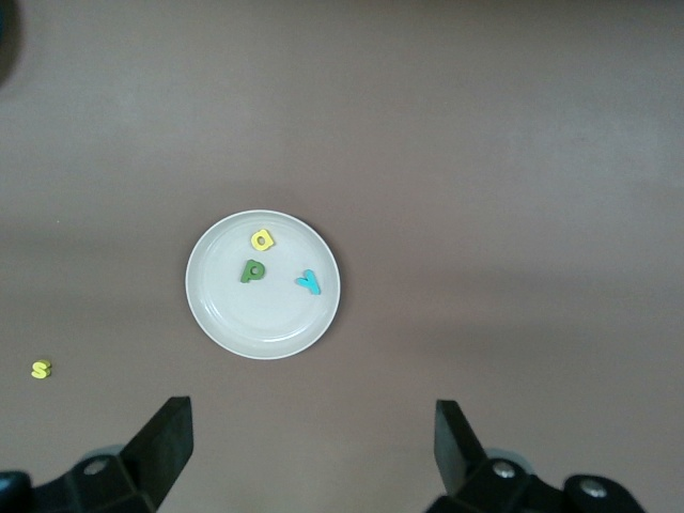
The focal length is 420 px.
Prompt: Distance of the surface at (280, 324) from the lens, in cm? Reply in plain English.
Response: From the lens, the surface at (280, 324) is about 56.1cm away.

Prompt: What's the depth to the beige plate at (257, 321), in cm? Reply in plain English.
Response: The camera's distance to the beige plate at (257, 321) comes out to 56.1cm.

Prompt: Please report the distance between the lens and the surface at (601, 183). Use cm. Reply in plain English.
Response: The distance from the camera to the surface at (601, 183) is 52.8cm.

